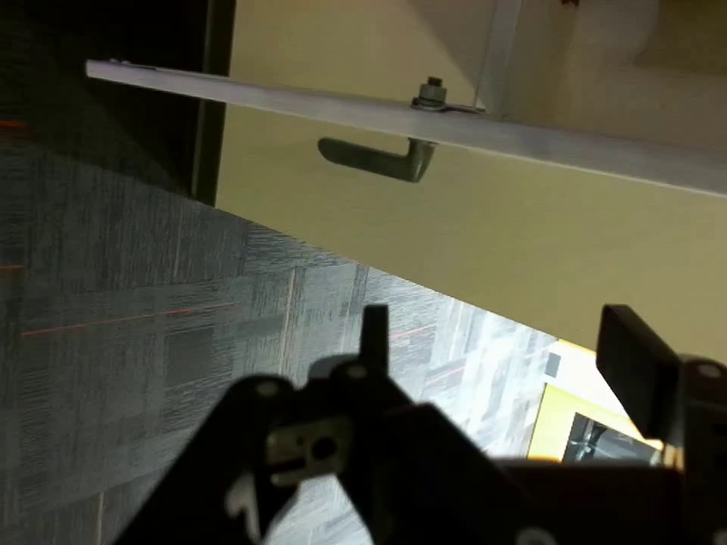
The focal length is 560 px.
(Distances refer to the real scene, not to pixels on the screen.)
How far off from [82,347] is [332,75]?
1.012 meters

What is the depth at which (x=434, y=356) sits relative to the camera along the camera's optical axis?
125.21 inches

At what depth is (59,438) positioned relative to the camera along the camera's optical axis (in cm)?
162.4

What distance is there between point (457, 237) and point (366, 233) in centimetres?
23.8

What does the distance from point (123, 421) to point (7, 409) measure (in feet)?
1.110

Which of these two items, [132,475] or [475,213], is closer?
[475,213]

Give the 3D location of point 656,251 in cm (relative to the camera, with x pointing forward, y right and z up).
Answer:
(80.1, 43.2, 3.1)

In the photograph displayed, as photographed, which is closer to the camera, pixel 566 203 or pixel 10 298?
pixel 566 203

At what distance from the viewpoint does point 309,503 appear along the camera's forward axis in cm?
265.4

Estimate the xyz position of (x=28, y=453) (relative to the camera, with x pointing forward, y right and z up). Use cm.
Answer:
(157.1, -91.6, -49.8)

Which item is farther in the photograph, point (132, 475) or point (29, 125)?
point (132, 475)

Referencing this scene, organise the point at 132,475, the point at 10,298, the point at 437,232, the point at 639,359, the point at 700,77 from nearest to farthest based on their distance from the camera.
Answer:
the point at 639,359 < the point at 700,77 < the point at 437,232 < the point at 10,298 < the point at 132,475

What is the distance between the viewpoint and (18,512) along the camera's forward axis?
5.268 feet

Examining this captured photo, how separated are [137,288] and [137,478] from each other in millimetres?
674

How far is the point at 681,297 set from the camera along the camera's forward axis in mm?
786

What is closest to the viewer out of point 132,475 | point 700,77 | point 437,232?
point 700,77

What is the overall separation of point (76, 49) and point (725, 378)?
5.056 feet

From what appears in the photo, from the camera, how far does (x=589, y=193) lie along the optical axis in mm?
863

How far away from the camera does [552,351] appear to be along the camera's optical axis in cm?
467.0

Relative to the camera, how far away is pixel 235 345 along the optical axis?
2007 millimetres

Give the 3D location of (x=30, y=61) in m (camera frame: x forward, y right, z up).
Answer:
(1.286, -0.742, 0.472)

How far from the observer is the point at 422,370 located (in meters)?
3.124

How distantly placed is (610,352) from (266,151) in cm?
135.6
